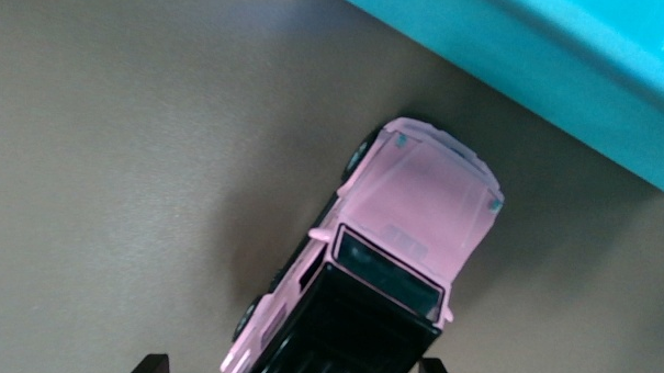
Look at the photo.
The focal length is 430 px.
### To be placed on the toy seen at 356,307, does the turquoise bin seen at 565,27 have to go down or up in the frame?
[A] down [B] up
[A] down

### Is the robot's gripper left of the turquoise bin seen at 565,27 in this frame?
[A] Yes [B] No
[A] Yes

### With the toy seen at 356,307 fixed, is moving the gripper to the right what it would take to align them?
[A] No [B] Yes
[B] Yes

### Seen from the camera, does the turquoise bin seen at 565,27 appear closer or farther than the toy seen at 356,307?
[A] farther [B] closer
[B] closer

